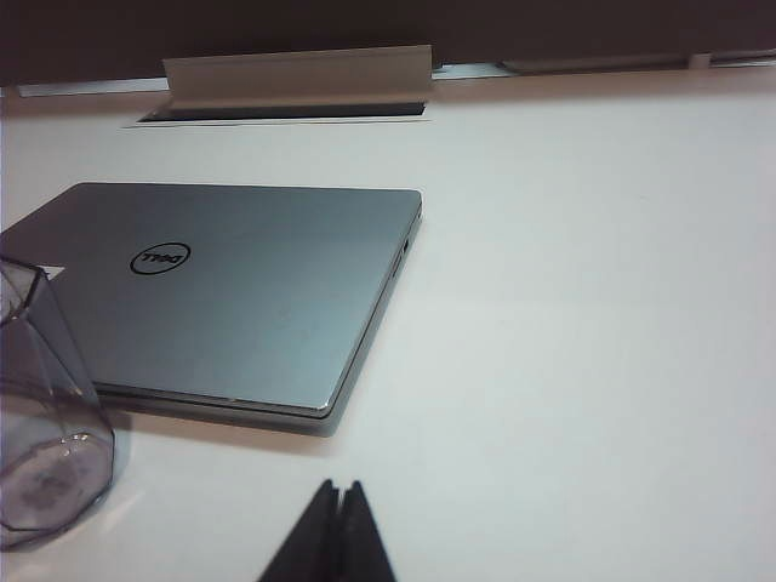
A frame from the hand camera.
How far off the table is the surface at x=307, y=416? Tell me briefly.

It's 1.5 cm up.

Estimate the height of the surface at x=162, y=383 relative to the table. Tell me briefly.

It's 1.8 cm up.

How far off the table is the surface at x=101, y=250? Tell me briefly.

It's 2.1 cm up.

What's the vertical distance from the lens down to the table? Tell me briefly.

The camera is at 20.9 cm.

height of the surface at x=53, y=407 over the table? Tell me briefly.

Its height is 4.7 cm.

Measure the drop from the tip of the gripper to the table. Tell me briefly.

The drop is 12.4 cm.

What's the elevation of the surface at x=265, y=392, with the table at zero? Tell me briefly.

Its height is 1.9 cm.

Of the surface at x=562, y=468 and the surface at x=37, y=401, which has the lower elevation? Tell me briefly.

The surface at x=562, y=468 is lower.

